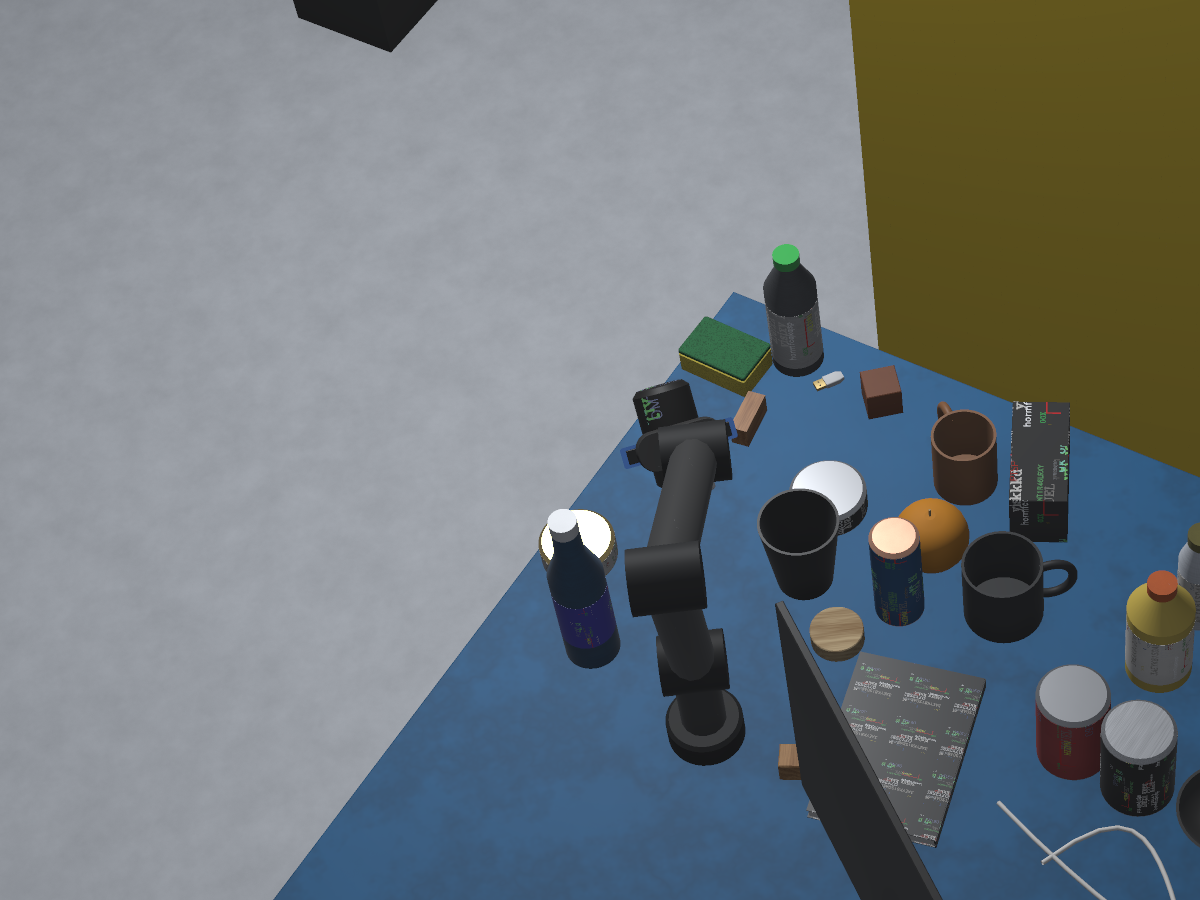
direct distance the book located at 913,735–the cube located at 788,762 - 0.4 feet
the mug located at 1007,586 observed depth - 9.5 feet
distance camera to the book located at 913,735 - 9.2 feet
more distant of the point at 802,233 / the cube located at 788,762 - the point at 802,233
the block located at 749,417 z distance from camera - 10.1 feet
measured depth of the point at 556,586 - 9.2 feet
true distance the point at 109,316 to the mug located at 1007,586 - 6.0 feet
